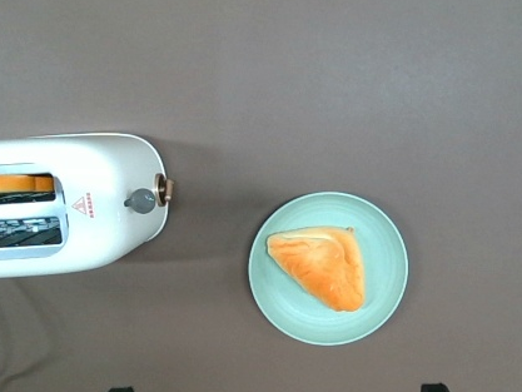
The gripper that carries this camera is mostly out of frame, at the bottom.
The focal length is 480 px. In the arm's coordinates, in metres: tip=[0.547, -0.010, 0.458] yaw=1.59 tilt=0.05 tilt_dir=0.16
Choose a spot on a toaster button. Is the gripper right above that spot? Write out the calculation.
Toaster button: pixel (139, 201)
Spot straight below the gripper: (304, 195)
Gap right in the image ≈ -0.156 m
Gap up in the image ≈ 0.017 m
Image right, in the arm's axes = (cos(yaw), sin(yaw)) = (cos(1.59), sin(1.59)) = (-0.019, 1.000)
Image up, in the arm's axes = (-sin(yaw), cos(yaw)) = (-1.000, -0.019)
Move = gap right * image right + gap up * image up = -0.156 * (-0.019, 1.000) + 0.017 * (-1.000, -0.019) = (-0.014, -0.156) m
Goal = tip + move = (0.547, -0.010) + (-0.014, -0.156) = (0.533, -0.166) m
Distance to move = sqrt((-0.014)^2 + (-0.156)^2) = 0.157 m
Lined up (within 0.02 m)? 0.157 >= 0.02, so no
